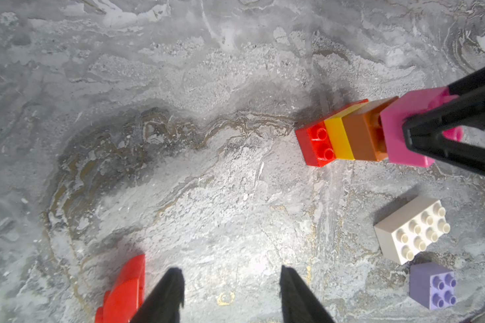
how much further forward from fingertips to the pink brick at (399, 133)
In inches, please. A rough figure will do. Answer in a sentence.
For the fingertips to be even with the pink brick at (399, 133), the arm must advance 2 in.
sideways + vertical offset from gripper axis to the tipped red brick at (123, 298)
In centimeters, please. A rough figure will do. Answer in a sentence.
To center the tipped red brick at (123, 298) on the tool axis, the gripper moves 6 cm left and 4 cm down.
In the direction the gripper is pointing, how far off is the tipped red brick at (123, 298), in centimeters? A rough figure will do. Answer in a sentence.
Counting only the direction the gripper points, the tipped red brick at (123, 298) is ahead of the jaw tips by 2 cm.
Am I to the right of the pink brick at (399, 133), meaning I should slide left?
nope
